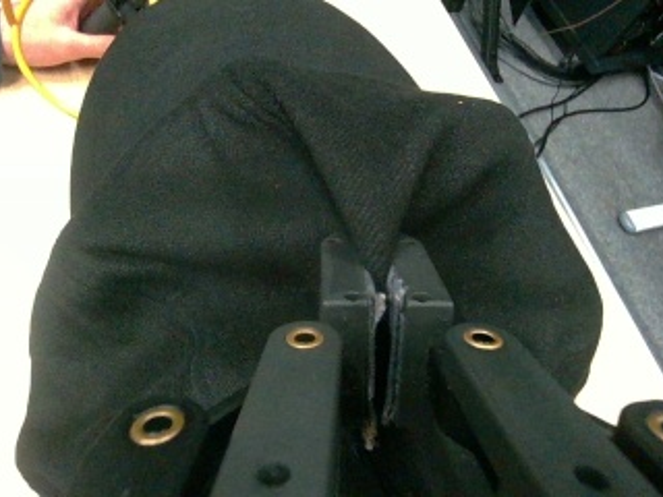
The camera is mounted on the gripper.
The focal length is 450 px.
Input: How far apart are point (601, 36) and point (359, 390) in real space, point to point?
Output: 171.6cm
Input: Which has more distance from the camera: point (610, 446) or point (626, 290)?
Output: point (626, 290)
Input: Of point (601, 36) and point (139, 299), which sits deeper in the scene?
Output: point (601, 36)
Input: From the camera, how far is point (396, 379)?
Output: 8.6cm
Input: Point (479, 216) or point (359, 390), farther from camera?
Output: point (479, 216)
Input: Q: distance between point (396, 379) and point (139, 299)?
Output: 7.4cm
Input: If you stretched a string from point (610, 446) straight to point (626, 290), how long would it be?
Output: 145.4cm
